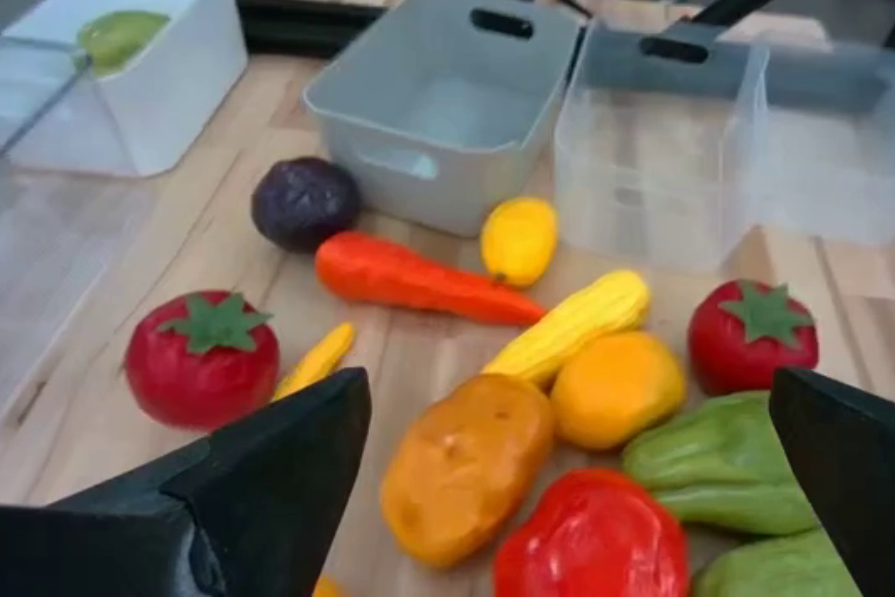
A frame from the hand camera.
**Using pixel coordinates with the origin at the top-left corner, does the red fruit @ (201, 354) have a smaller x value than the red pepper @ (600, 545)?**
yes

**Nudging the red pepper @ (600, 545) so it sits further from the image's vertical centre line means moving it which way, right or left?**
right

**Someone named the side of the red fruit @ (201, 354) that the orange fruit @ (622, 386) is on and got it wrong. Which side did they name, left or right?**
left

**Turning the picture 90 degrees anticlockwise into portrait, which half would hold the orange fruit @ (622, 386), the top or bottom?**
top

